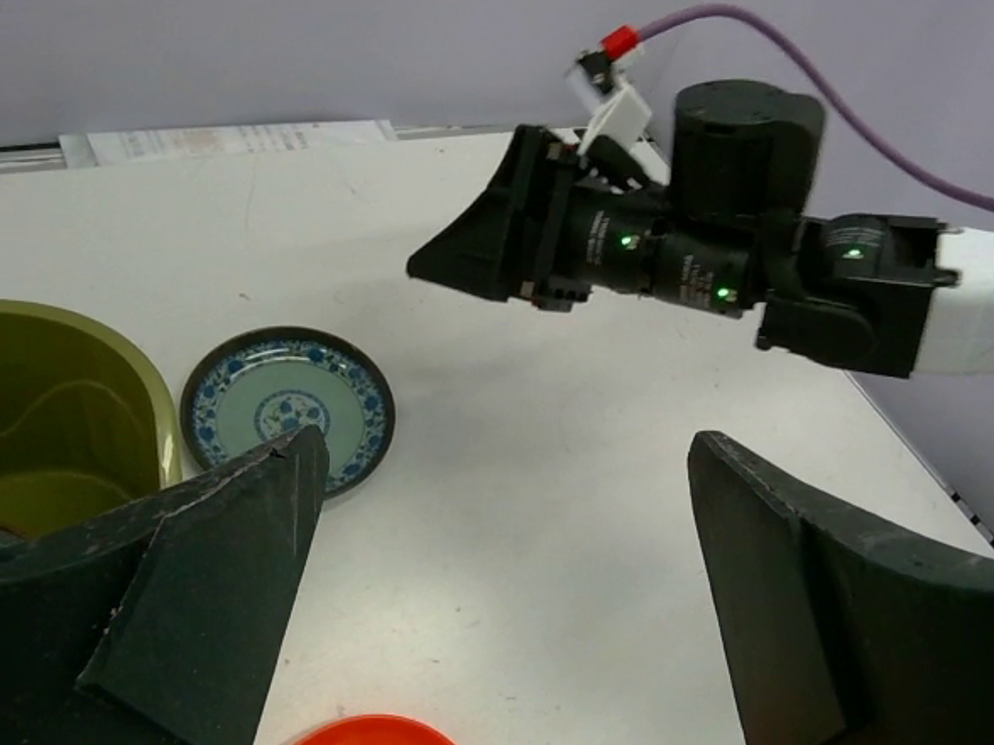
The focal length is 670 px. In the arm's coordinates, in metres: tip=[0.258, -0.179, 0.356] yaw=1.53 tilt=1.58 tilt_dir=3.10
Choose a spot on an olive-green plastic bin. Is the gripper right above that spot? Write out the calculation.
Olive-green plastic bin: pixel (88, 414)
Where the gripper would land: (322, 728)
Error right in the picture ≈ -0.161 m
Error up in the picture ≈ 0.126 m
Picture right, in the arm's axes = (cos(yaw), sin(yaw)) = (cos(1.53), sin(1.53)) = (0.041, 0.999)
Picture up, in the arm's axes = (-sin(yaw), cos(yaw)) = (-0.999, 0.041)
Move = error right * picture right + error up * picture up = -0.161 * (0.041, 0.999) + 0.126 * (-0.999, 0.041) = (-0.132, -0.156) m
Target = tip + move = (0.258, -0.179) + (-0.132, -0.156) = (0.126, -0.335) m
Distance to move = sqrt((-0.132)^2 + (-0.156)^2) = 0.204 m
Lined up (within 0.02 m)? 0.204 >= 0.02, so no
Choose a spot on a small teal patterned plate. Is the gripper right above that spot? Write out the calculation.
Small teal patterned plate: pixel (273, 380)
Where the gripper would land: (322, 728)
Error right in the picture ≈ -0.084 m
Error up in the picture ≈ 0.234 m
Picture right, in the arm's axes = (cos(yaw), sin(yaw)) = (cos(1.53), sin(1.53)) = (0.041, 0.999)
Picture up, in the arm's axes = (-sin(yaw), cos(yaw)) = (-0.999, 0.041)
Move = error right * picture right + error up * picture up = -0.084 * (0.041, 0.999) + 0.234 * (-0.999, 0.041) = (-0.237, -0.074) m
Target = tip + move = (0.258, -0.179) + (-0.237, -0.074) = (0.021, -0.253) m
Distance to move = sqrt((-0.237)^2 + (-0.074)^2) = 0.248 m
Lined up (within 0.02 m)? 0.248 >= 0.02, so no
